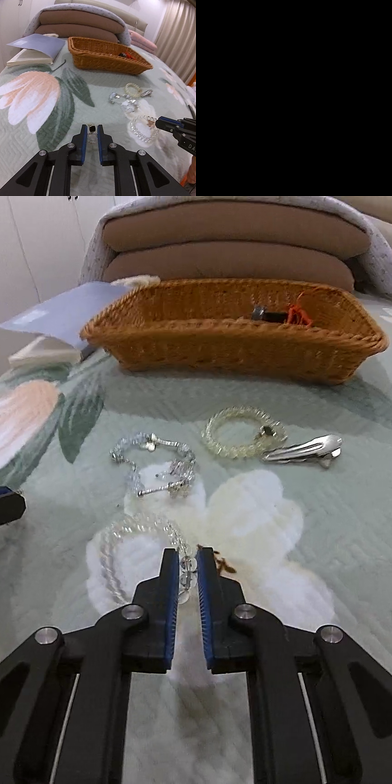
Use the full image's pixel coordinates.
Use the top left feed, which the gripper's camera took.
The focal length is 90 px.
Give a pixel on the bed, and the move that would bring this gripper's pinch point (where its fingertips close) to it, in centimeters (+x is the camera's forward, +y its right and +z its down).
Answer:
(23,151), offset (-4.7, -9.4, 3.0)

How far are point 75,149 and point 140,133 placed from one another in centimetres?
13.3

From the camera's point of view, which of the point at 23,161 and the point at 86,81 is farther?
the point at 86,81

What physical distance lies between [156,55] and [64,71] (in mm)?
2438

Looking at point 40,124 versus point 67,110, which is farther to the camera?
point 67,110

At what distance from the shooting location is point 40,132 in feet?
0.361

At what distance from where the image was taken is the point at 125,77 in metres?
0.285

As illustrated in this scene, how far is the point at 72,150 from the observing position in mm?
69

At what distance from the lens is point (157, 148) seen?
5.52 inches

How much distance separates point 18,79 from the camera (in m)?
0.165

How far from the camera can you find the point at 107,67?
0.258 m

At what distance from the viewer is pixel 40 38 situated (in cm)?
27.9

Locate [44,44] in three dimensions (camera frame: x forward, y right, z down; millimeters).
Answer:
(253, -186, -196)

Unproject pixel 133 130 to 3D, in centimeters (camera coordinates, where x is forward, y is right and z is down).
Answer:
(15.6, 6.7, 6.0)

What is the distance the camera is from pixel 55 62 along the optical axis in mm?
243

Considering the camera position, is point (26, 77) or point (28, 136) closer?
point (28, 136)

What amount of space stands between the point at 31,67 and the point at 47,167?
262 mm

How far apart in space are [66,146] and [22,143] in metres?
0.082

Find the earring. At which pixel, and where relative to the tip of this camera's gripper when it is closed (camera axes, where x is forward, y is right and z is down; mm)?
(92,133), offset (-5, -1, 8)
